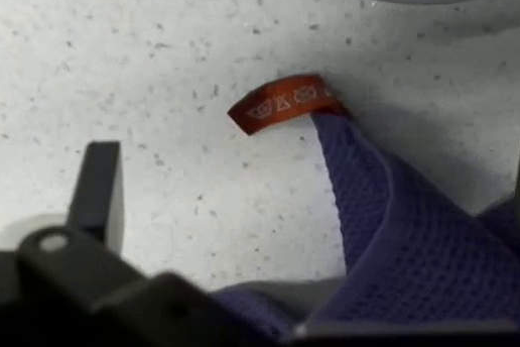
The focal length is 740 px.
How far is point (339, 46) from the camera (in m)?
0.226
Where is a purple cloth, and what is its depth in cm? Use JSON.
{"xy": [428, 264], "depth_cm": 20.3}
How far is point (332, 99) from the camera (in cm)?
22.3
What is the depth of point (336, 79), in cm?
23.2
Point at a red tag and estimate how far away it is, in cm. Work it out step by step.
Position in the image: (287, 102)
Endpoints: (228, 112), (335, 94)
Apparent span = sqrt((335 - 228)^2 + (112 - 94)^2) = 109 px
Physical span ≈ 3.5 cm
Depth = focal length * physical span / apparent span = 740 * 3.5 / 109 = 23.8 cm
